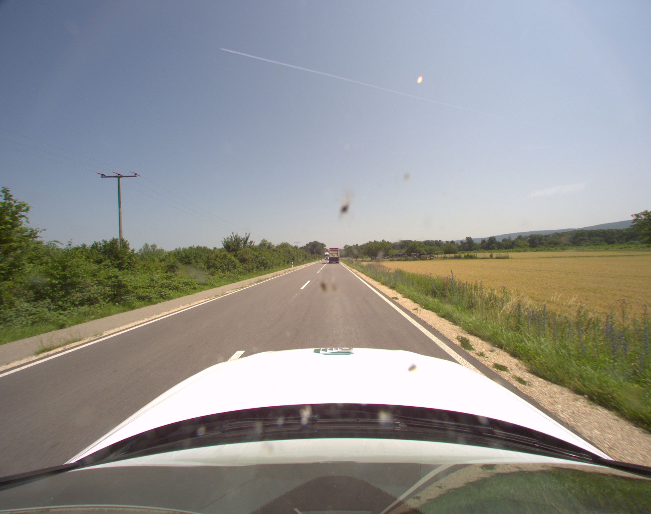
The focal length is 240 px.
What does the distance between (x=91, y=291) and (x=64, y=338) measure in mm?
4935

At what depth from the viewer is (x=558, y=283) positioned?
13.9 m

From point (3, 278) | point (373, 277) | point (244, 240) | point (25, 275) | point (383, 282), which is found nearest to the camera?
point (3, 278)

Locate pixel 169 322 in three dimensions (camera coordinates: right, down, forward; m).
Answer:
(-4.23, 1.73, 6.42)

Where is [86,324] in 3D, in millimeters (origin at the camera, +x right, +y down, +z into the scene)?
(-7741, 2166, 7743)

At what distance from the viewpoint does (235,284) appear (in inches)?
726

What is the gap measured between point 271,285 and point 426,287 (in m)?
8.71

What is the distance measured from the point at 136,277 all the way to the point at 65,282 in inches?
145

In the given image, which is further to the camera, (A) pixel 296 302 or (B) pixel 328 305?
(A) pixel 296 302

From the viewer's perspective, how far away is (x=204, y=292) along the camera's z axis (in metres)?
14.6

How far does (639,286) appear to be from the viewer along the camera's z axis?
12.5 m

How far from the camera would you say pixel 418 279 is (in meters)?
12.9

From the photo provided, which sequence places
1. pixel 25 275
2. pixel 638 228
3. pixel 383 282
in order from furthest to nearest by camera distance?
pixel 638 228, pixel 383 282, pixel 25 275

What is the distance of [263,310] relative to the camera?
23.7ft

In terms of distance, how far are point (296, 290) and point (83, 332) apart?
7061 mm

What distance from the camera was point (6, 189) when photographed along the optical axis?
7398 millimetres

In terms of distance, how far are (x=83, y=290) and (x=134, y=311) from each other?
2025 mm

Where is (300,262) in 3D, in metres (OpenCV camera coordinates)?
(-8.42, 2.02, 70.21)

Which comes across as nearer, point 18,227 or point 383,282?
point 18,227

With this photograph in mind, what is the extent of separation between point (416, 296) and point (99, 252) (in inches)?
1155

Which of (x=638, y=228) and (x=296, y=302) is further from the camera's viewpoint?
(x=638, y=228)

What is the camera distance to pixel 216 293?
43.4ft

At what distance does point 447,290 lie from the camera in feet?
29.3
